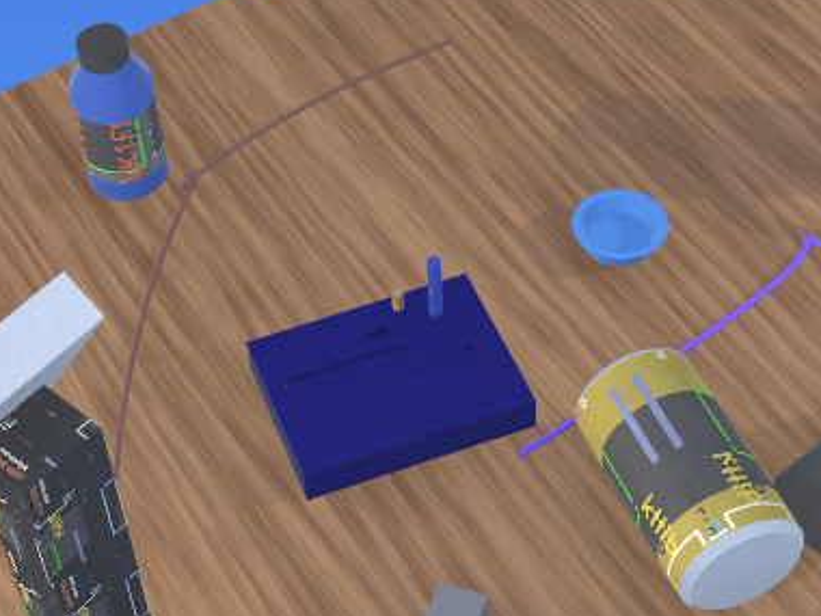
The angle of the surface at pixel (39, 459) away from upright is 89°.
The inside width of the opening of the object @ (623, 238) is 4 cm.
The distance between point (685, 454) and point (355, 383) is 19 cm.
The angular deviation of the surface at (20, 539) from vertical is 0°.
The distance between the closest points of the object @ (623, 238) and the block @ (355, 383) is 7 cm.
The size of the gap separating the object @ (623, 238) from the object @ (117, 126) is 25 cm.
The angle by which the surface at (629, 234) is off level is 0°.
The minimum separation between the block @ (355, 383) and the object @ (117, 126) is 15 cm.
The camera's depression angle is 49°.
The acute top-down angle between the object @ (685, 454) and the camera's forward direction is 20°.
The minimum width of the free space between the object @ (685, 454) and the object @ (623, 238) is 10 cm.
